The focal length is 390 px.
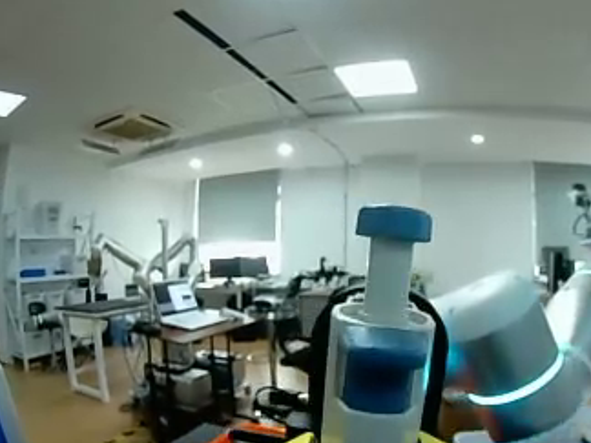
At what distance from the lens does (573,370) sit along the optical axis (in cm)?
25.8

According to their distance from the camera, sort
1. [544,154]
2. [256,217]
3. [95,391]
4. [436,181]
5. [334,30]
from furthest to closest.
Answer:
[256,217] → [436,181] → [544,154] → [95,391] → [334,30]

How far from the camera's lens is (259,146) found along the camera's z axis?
4.893 metres

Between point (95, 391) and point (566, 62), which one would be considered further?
point (95, 391)

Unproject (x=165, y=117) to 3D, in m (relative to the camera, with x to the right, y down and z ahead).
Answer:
(-1.422, -1.152, 3.934)

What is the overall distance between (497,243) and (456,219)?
0.642 metres

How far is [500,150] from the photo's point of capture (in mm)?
4374

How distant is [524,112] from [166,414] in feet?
13.019

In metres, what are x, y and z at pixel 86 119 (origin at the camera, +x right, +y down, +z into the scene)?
(-2.253, -1.170, 3.635)

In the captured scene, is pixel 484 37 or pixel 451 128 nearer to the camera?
pixel 484 37

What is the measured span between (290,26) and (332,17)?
0.285m

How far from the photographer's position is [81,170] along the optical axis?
474.6 cm

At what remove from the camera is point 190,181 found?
262.28 inches

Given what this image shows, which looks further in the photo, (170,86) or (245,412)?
(170,86)

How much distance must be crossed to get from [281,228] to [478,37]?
4189 mm

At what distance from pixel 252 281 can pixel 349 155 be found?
7.648 feet

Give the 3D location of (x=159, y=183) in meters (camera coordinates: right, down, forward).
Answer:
(-2.253, -0.690, 6.145)

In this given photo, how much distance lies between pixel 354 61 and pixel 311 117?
1277 millimetres

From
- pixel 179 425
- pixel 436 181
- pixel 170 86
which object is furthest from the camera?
pixel 436 181

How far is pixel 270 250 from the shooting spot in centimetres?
595.3

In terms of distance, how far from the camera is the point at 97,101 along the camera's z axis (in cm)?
323.5

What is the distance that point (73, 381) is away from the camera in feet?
9.332

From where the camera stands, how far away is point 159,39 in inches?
94.01
